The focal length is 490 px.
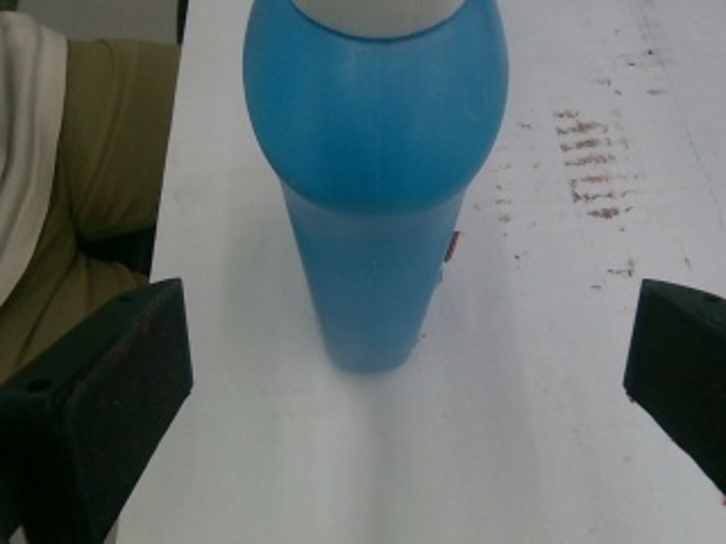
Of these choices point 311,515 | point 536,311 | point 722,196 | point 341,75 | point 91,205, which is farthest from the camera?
point 91,205

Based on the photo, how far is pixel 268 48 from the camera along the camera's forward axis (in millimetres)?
85

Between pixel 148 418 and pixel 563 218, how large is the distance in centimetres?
23.9

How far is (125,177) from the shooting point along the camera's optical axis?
41.2 centimetres

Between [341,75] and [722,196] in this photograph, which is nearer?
[341,75]

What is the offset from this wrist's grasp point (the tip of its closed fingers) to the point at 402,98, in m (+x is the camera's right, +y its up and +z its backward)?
(-0.002, 0.035, 0.031)

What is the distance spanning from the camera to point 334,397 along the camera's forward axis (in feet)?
0.746

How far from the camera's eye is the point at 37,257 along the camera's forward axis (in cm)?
35.1

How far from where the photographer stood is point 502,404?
226 millimetres

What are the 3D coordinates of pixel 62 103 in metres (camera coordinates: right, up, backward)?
(-0.239, 0.134, -0.387)

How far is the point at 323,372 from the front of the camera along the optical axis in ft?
0.760

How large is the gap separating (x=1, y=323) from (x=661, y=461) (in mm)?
384

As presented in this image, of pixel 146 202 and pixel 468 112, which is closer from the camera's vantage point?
pixel 468 112

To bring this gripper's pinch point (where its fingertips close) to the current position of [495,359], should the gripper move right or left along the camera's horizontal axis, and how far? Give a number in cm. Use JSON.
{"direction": "right", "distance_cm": 5.5}

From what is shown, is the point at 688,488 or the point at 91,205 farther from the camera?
the point at 91,205

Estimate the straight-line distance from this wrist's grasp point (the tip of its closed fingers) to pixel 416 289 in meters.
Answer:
0.025

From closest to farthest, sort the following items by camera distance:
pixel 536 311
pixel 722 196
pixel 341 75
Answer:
1. pixel 341 75
2. pixel 536 311
3. pixel 722 196

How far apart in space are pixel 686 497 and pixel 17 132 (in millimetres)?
461

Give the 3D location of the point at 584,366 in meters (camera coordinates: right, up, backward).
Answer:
(0.104, -0.045, -0.233)

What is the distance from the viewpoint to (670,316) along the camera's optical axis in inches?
3.37

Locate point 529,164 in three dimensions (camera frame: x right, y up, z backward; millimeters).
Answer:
(93, 60, -276)

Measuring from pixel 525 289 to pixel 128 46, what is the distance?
1.304 ft

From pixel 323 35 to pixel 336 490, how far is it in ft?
0.618

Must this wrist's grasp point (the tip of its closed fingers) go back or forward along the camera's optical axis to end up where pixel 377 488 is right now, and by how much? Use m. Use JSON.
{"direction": "forward", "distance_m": 0.100}

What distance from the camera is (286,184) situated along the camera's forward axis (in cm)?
9.4

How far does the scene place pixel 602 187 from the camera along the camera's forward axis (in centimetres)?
27.0

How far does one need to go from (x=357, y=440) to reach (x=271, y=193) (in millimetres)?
136
